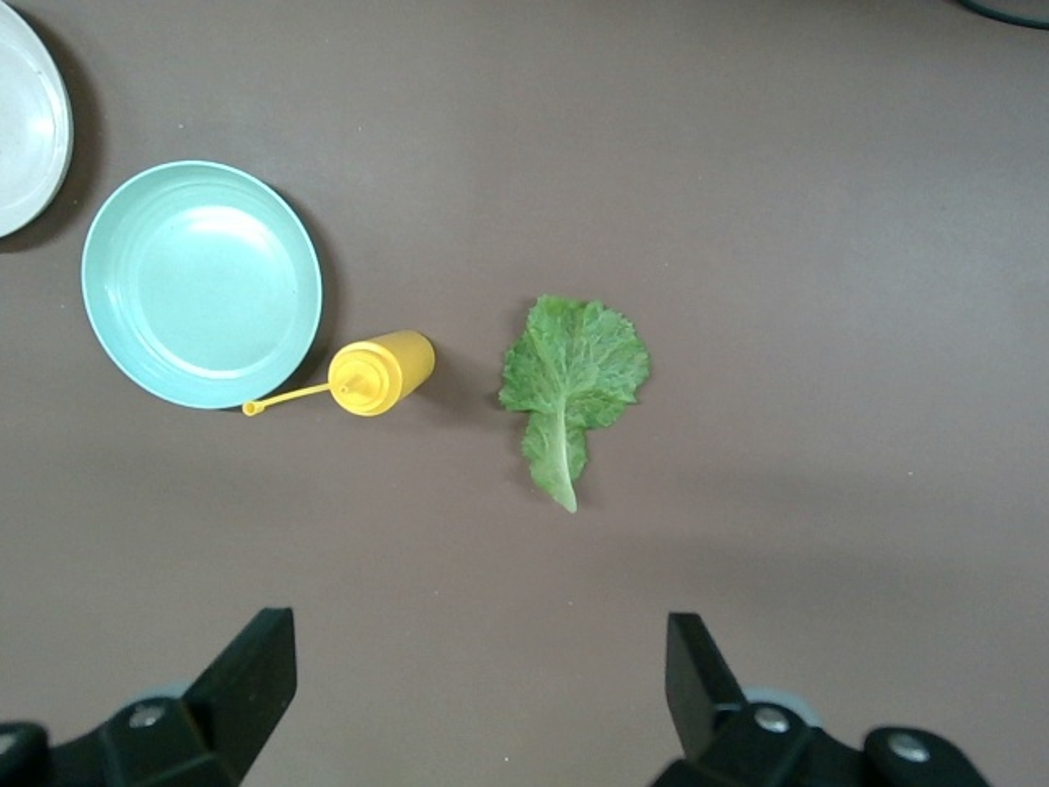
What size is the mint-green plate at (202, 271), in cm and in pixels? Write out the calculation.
Real span ≈ 19.8 cm
Edge pixels: (201, 161), (201, 407)
Span in the image = 407 - 161 = 246 px
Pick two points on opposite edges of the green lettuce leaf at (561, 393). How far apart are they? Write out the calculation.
Real span ≈ 13.9 cm
Edge pixels: (526, 457), (608, 309)
Span in the image = sqrt((608 - 526)^2 + (457 - 309)^2) = 169 px
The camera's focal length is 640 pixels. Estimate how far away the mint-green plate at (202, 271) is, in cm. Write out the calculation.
Distance from the camera = focal length * real span / span in the image = 640 * 19.8 / 246 = 51.5 cm
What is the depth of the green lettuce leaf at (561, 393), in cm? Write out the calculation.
Distance from the camera = focal length * real span / span in the image = 640 * 13.9 / 169 = 52.6 cm
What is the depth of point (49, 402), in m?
0.558
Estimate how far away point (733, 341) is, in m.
0.526
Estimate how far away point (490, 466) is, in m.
0.552
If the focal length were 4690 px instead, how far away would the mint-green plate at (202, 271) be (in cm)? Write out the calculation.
Distance from the camera = focal length * real span / span in the image = 4690 * 19.8 / 246 = 377.5 cm
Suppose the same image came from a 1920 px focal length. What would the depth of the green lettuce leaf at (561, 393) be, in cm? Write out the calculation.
Distance from the camera = focal length * real span / span in the image = 1920 * 13.9 / 169 = 157.9 cm
